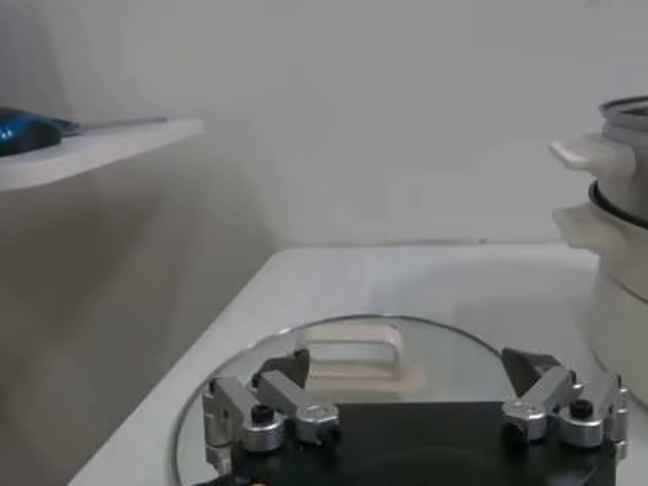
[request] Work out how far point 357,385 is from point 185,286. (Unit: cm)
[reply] 50.8 cm
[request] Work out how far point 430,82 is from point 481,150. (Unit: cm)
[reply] 11.7 cm
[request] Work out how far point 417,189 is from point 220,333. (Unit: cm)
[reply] 34.1 cm
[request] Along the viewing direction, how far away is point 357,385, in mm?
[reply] 376 mm
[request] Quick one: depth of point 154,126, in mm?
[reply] 605 mm
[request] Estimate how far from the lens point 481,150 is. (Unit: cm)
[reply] 65.6 cm
